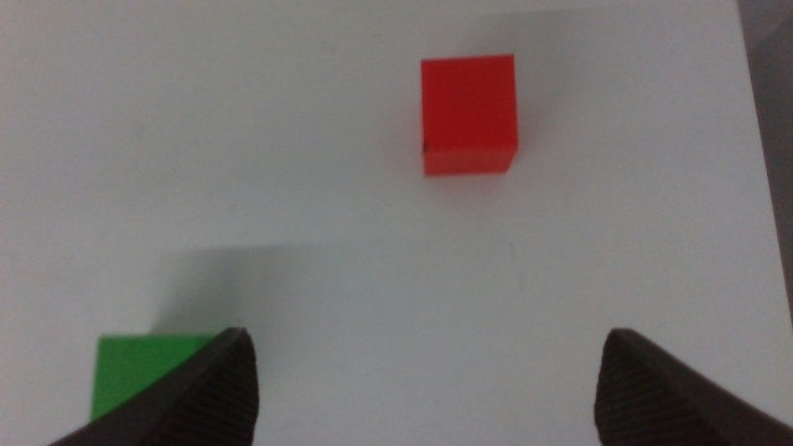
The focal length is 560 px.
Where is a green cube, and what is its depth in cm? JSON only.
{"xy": [140, 373], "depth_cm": 27.0}
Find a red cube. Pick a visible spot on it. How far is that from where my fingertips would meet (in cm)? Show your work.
Where the fingertips would meet: at (423, 376), depth ≈ 11.9 cm
Red cube: at (470, 114), depth ≈ 28.9 cm
Forward = object depth - fingertip depth = 28.9 - 11.9 = 17.0 cm
Right of the fingertips ≈ 3.5 cm
Down from the fingertips ≈ -8.9 cm
Straight-line distance = √(forward² + right² + down²) = √(17.0² + 3.5² + (-8.9)²) = 19.5 cm
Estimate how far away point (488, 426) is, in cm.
30.4
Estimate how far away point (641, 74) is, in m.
0.339
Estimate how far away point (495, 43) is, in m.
0.350
